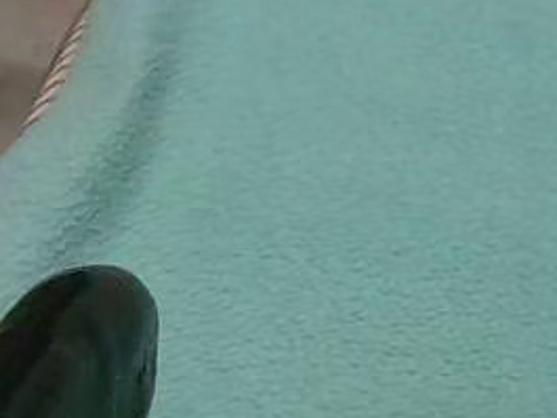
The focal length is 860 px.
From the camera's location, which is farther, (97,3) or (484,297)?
(97,3)

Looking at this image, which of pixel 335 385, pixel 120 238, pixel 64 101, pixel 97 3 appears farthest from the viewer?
pixel 97 3

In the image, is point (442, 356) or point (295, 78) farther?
point (295, 78)

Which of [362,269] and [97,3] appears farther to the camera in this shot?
[97,3]

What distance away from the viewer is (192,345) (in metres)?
0.173

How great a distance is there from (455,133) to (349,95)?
0.097 feet

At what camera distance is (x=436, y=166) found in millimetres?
211

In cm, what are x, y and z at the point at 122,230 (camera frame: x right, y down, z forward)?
(-3.3, 0.5, 19.1)

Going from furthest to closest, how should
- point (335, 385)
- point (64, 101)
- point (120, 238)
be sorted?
point (64, 101), point (120, 238), point (335, 385)

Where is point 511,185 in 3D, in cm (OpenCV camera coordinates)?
(5.8, -0.6, 20.7)

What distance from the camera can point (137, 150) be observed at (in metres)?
0.207

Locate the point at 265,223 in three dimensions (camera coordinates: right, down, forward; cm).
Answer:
(-0.2, 0.4, 19.6)

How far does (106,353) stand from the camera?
8.6 centimetres

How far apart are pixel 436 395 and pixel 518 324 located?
2.7 centimetres

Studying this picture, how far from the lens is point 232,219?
196 millimetres

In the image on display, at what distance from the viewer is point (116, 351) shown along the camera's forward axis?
0.089m

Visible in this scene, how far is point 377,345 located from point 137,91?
0.090 meters

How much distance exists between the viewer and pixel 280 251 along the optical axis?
19.0 cm

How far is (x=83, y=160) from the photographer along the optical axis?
0.663ft

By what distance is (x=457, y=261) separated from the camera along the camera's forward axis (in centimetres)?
19.1

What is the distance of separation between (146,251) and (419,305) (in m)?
0.060

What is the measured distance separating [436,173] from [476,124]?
0.89 inches

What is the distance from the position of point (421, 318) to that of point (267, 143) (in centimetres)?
6.1
